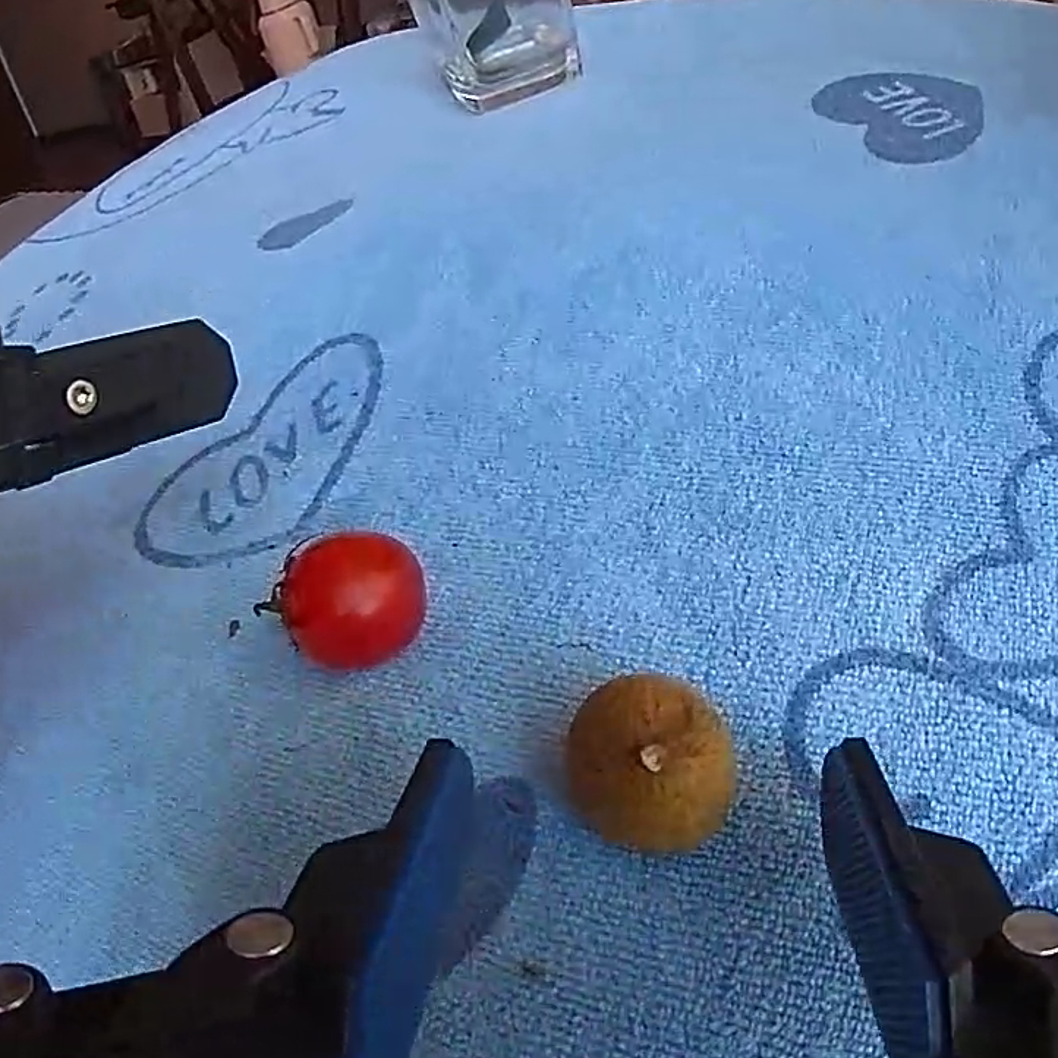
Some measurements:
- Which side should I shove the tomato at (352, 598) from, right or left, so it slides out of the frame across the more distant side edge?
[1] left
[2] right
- [1] left
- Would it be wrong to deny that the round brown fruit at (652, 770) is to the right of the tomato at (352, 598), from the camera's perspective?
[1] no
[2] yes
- [2] yes
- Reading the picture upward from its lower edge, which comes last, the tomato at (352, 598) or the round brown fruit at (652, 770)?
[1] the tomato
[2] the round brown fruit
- [1] the tomato
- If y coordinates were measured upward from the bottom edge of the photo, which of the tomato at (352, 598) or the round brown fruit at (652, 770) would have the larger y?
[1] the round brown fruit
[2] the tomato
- [2] the tomato
